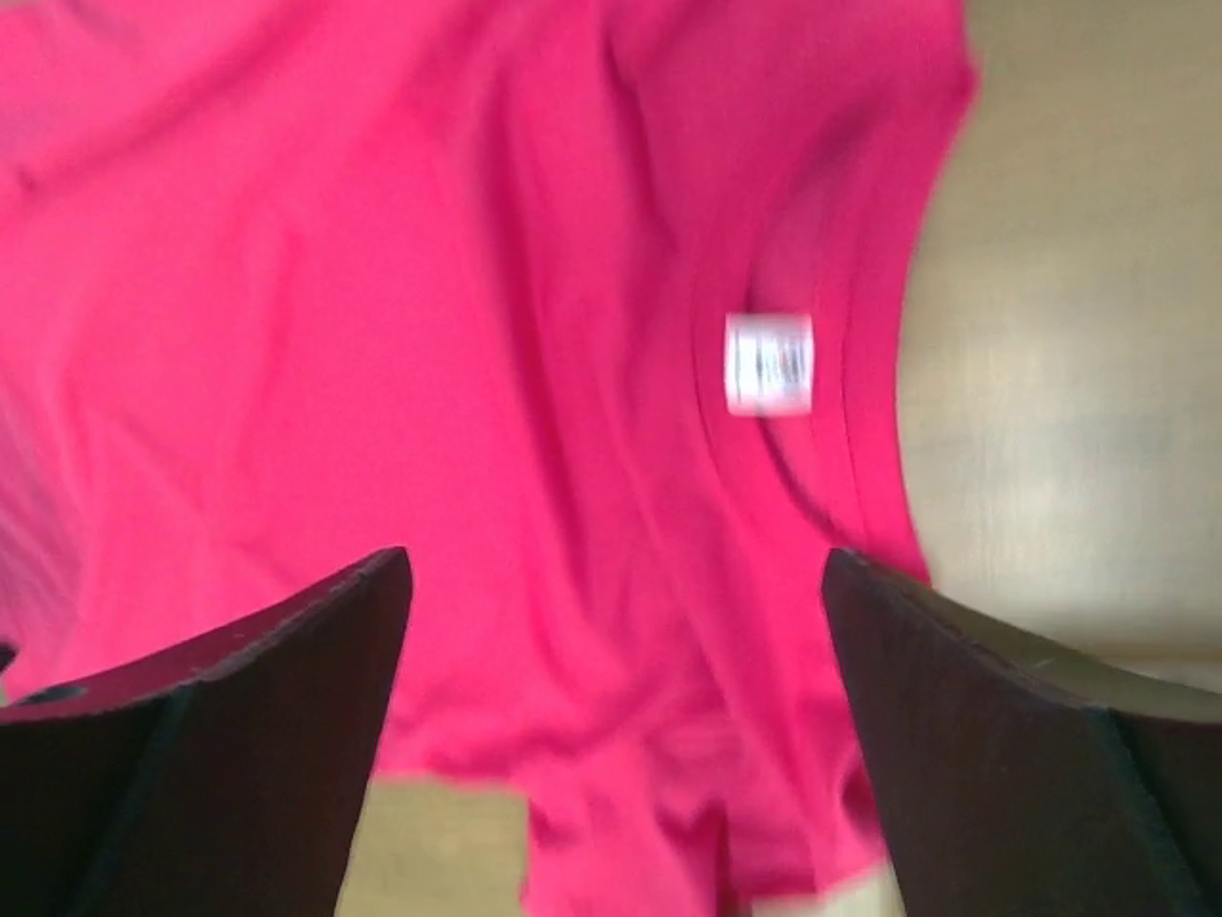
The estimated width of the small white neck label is 0.031 m.
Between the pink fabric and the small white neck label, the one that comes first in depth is the small white neck label.
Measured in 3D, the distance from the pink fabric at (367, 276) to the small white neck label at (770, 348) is 0.173 m.
